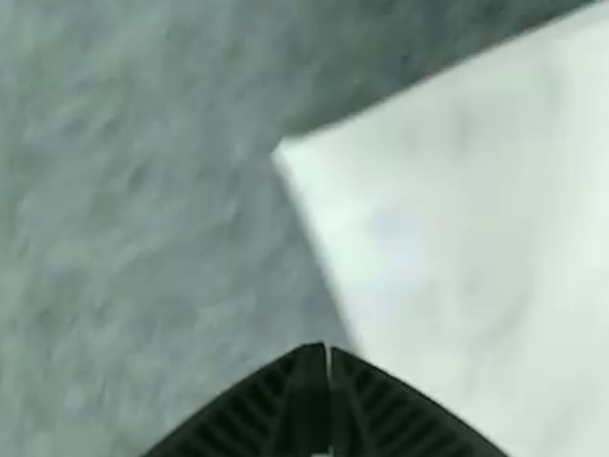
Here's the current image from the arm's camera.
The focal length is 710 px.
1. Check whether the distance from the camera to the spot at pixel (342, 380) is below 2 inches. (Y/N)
N
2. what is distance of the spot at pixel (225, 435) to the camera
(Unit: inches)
4
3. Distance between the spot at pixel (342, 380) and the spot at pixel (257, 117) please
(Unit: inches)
4
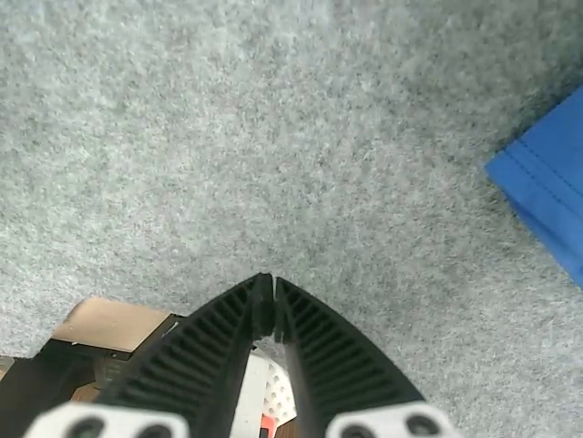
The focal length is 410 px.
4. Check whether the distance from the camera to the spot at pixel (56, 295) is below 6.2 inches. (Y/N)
N
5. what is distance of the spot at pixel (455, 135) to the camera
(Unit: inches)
7
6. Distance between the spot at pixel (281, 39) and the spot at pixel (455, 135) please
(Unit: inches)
3
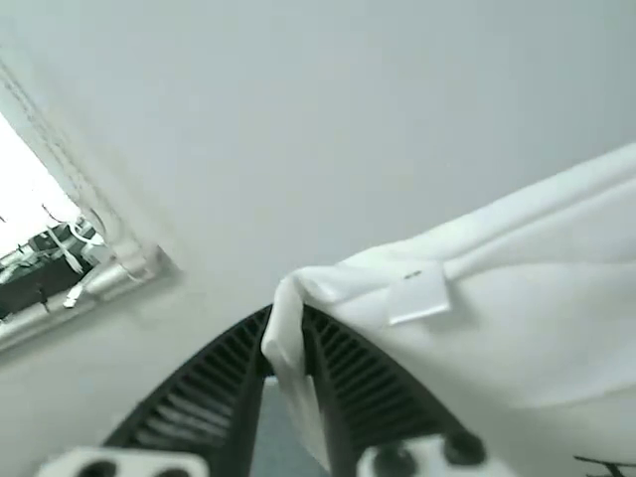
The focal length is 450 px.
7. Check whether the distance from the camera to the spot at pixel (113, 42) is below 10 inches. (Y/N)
N
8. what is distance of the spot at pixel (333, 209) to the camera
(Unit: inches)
22
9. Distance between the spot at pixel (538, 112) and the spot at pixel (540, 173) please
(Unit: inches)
3
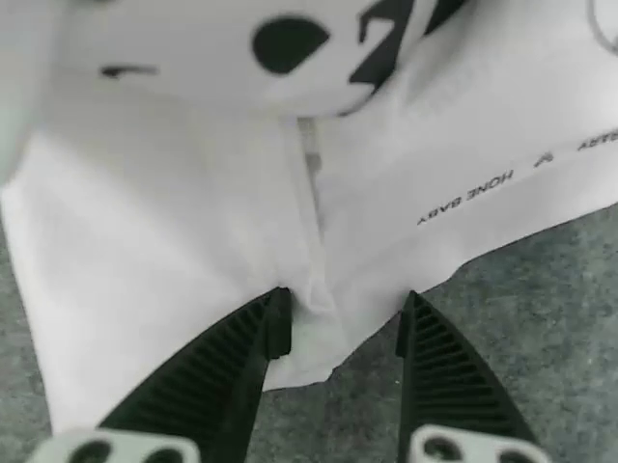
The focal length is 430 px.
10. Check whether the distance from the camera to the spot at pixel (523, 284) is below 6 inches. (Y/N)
Y
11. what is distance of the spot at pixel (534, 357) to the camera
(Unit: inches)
5
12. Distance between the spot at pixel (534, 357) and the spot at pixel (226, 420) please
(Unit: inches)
3
